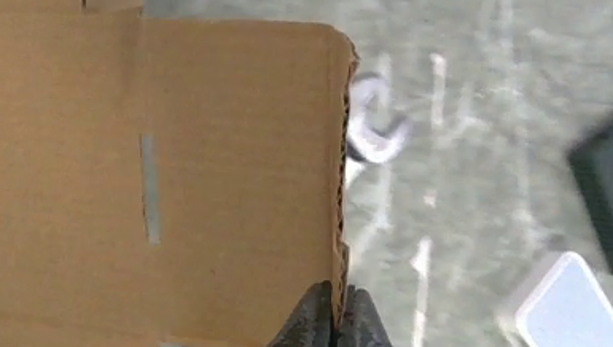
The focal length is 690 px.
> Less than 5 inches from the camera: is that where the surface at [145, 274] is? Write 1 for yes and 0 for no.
0
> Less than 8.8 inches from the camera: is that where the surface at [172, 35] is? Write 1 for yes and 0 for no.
1
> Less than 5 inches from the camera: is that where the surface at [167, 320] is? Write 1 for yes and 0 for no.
0
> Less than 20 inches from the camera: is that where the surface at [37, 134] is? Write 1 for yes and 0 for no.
1
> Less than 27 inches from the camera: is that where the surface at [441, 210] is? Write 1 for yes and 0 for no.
1
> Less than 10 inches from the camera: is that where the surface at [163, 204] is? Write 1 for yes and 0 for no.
1
